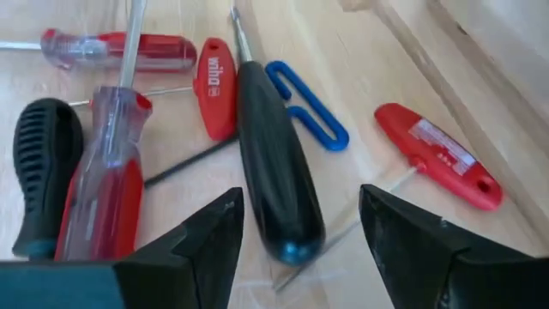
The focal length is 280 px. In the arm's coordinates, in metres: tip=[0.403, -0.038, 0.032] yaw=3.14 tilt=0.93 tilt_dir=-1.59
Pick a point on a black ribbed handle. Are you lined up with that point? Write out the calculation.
Black ribbed handle: at (43, 172)
Spot straight below the gripper: (299, 200)
Gap right in the picture ≈ -0.117 m
Gap up in the picture ≈ 0.018 m
Picture right, in the arm's axes = (cos(yaw), sin(yaw)) = (cos(3.14), sin(3.14)) = (-1.000, 0.002)
Picture up, in the arm's axes = (-sin(yaw), cos(yaw)) = (-0.002, -1.000)
Move = gap right × picture right + gap up × picture up = -0.117 × (-1.000, 0.002) + 0.018 × (-0.002, -1.000) = (0.117, -0.018) m
New position = tip + move = (0.403, -0.038) + (0.117, -0.018) = (0.520, -0.056) m
Distance to move = √(0.117² + (-0.018)²) = 0.118 m
Lined up (within 0.02 m)? 0.118 ≥ 0.02, so no
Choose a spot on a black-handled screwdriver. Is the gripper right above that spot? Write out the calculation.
Black-handled screwdriver: at (274, 172)
Spot straight below the gripper: (299, 200)
Gap right in the picture ≈ -0.010 m
Gap up in the picture ≈ 0.014 m
Picture right, in the arm's axes = (cos(yaw), sin(yaw)) = (cos(3.14), sin(3.14)) = (-1.000, 0.002)
Picture up, in the arm's axes = (-sin(yaw), cos(yaw)) = (-0.002, -1.000)
Move = gap right × picture right + gap up × picture up = -0.010 × (-1.000, 0.002) + 0.014 × (-0.002, -1.000) = (0.010, -0.014) m
New position = tip + move = (0.403, -0.038) + (0.010, -0.014) = (0.413, -0.052) m
Distance to move = √(0.010² + (-0.014)²) = 0.017 m
Lined up (within 0.02 m)? 0.017 < 0.02, so yes
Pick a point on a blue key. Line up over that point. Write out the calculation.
Blue key: at (310, 102)
Spot straight below the gripper: (299, 200)
Gap right in the picture ≈ 0.013 m
Gap up in the picture ≈ 0.078 m
Picture right, in the arm's axes = (cos(yaw), sin(yaw)) = (cos(3.14), sin(3.14)) = (-1.000, 0.002)
Picture up, in the arm's axes = (-sin(yaw), cos(yaw)) = (-0.002, -1.000)
Move = gap right × picture right + gap up × picture up = 0.013 × (-1.000, 0.002) + 0.078 × (-0.002, -1.000) = (-0.013, -0.078) m
New position = tip + move = (0.403, -0.038) + (-0.013, -0.078) = (0.390, -0.116) m
Distance to move = √((-0.013)² + (-0.078)²) = 0.079 m
Lined up already (within 0.02 m)? 0.079 ≥ 0.02, so no
